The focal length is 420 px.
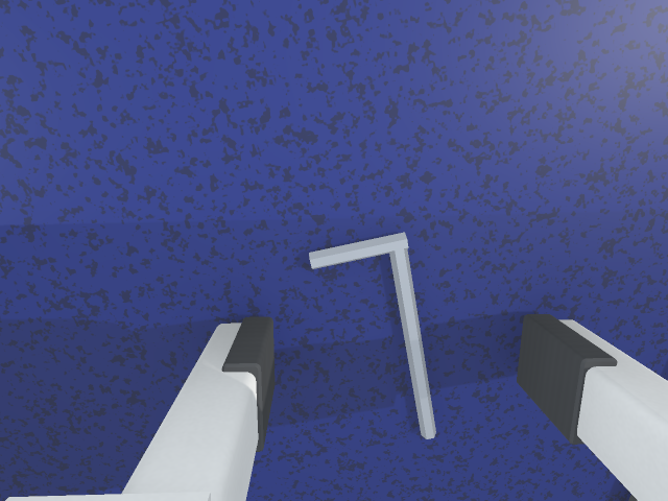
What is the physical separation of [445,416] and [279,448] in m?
0.05

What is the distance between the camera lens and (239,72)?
0.08 meters

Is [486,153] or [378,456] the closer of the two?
[486,153]

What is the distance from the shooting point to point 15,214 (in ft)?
0.30

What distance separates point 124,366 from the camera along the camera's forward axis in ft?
0.35

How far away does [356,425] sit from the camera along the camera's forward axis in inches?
4.62

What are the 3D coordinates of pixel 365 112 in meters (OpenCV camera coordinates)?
(0.007, -0.029, 0.088)

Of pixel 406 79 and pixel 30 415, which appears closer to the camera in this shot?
pixel 406 79

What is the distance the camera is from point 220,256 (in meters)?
0.10

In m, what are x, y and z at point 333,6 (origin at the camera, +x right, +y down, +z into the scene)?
(0.000, -0.047, 0.081)

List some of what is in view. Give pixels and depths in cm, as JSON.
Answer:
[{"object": "hex key", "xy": [405, 307], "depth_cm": 10.1}]

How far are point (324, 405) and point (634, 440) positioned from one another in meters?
0.07

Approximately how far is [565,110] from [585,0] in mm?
21

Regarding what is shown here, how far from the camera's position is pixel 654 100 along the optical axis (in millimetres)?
90

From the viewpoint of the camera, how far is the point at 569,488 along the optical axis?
5.13 inches

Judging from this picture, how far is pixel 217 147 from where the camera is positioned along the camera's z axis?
8.9 centimetres
